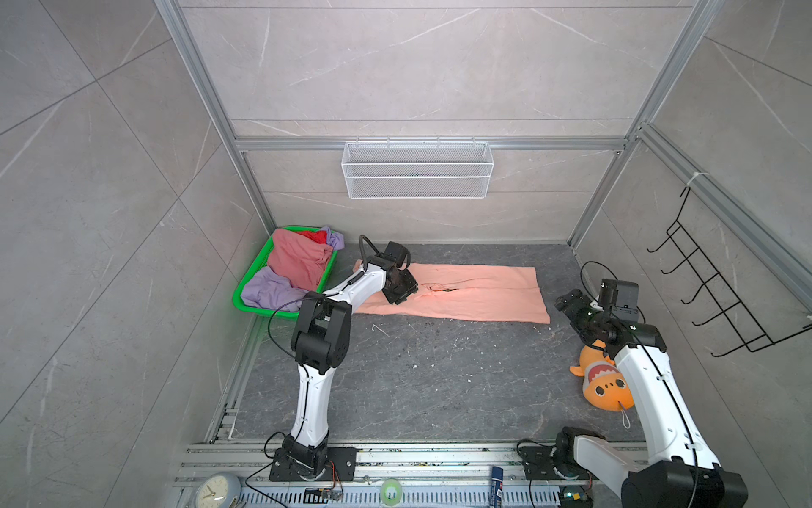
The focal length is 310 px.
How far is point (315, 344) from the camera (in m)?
0.578
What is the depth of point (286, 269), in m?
1.061
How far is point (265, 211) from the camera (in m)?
1.111
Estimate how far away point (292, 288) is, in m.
1.022
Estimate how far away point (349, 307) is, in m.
0.566
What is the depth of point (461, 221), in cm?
118.4
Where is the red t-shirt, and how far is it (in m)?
(321, 236), 1.077 m
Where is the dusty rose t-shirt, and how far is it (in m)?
(302, 260), 1.070 m
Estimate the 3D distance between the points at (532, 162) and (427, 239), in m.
0.478
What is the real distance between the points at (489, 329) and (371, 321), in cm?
38.3
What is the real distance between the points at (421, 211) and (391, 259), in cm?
39.1
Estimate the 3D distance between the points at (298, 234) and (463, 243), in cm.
62.2
